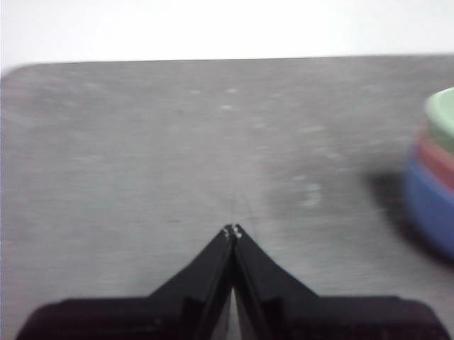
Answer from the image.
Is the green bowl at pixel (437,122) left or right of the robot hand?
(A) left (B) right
B
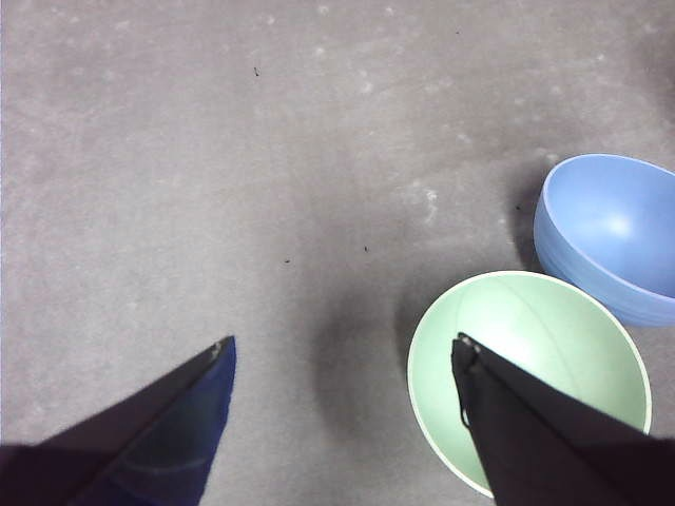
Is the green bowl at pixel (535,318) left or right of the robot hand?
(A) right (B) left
A
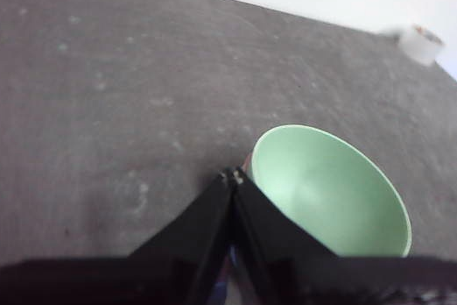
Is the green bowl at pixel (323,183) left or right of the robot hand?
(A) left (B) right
B
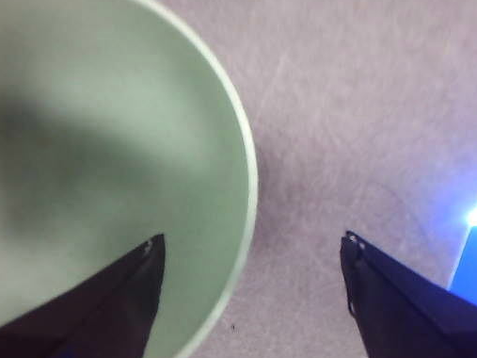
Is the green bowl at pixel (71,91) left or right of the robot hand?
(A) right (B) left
B
